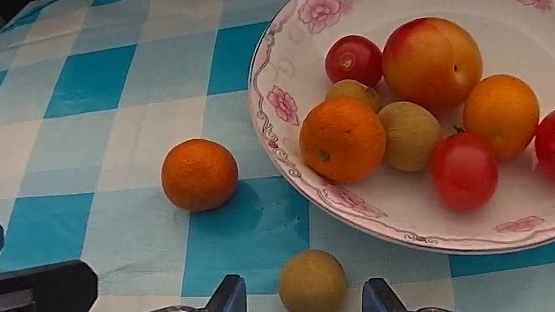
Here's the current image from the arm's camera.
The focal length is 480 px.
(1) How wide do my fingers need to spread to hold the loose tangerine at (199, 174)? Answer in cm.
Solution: 3.4 cm
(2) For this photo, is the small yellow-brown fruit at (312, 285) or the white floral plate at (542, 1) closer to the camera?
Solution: the small yellow-brown fruit
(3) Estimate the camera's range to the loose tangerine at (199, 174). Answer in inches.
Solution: 7.7 in
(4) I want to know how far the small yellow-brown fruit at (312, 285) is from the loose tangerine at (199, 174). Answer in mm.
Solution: 67 mm
